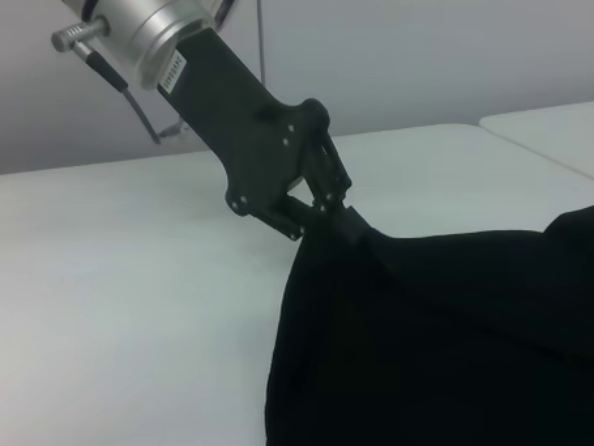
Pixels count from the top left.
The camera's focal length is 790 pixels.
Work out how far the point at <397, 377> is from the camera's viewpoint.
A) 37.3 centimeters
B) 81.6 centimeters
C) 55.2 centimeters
A

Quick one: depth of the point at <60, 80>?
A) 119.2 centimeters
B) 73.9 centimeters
B

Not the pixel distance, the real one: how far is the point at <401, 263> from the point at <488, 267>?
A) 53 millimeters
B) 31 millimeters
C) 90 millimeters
A

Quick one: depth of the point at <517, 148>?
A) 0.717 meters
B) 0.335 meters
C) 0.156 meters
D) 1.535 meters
A

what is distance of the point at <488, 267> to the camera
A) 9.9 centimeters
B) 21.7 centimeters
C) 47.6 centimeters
C

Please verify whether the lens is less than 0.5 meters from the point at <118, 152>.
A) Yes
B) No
B

